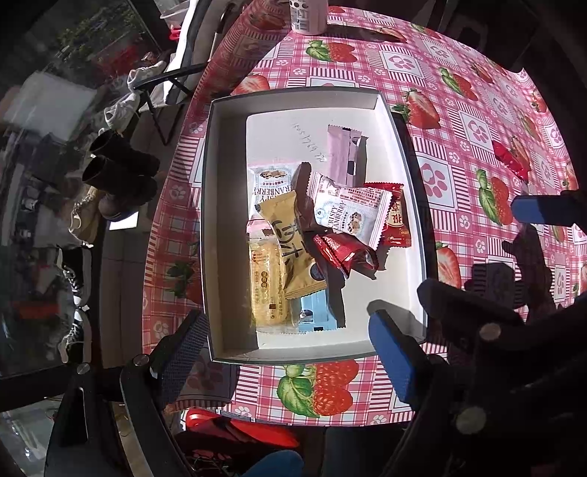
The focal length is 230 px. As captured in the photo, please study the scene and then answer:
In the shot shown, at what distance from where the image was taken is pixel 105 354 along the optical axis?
63.6 cm

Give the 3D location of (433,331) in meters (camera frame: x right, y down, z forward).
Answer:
(0.148, 0.096, 0.194)

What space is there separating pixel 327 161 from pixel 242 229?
10.8 centimetres

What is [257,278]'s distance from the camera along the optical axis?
198 millimetres

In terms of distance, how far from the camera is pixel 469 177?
0.223m

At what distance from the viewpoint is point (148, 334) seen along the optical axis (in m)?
0.158

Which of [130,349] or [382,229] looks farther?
[130,349]

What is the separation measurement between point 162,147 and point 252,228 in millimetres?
811

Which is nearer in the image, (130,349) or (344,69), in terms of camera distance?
(344,69)

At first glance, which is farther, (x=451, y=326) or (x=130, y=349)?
(x=130, y=349)

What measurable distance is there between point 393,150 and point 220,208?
0.190m

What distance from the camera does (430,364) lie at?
6.2 cm

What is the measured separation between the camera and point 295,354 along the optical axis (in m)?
0.189

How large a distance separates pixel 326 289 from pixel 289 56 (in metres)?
0.334

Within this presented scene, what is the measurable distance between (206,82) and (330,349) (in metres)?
0.344

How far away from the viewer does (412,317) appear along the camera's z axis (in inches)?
7.66

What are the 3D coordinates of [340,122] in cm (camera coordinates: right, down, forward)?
(5.4, -13.4, 23.5)

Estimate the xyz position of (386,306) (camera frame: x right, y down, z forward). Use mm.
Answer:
(91, 65, 202)

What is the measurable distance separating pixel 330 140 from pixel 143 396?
0.245m

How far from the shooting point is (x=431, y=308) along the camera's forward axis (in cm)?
7.2

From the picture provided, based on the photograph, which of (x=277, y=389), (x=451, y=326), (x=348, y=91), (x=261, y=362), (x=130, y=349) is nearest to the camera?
(x=451, y=326)

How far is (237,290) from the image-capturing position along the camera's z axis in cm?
20.9

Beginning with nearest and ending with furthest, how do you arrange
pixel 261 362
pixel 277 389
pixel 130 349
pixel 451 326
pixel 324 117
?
pixel 451 326 < pixel 261 362 < pixel 277 389 < pixel 324 117 < pixel 130 349
